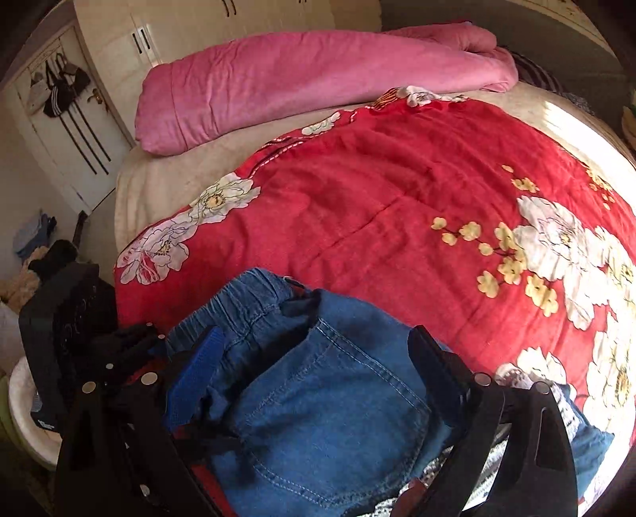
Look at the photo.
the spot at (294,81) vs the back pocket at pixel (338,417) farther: spot at (294,81)
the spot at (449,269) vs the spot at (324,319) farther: spot at (449,269)
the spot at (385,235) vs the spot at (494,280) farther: spot at (385,235)
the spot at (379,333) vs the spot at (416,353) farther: spot at (379,333)
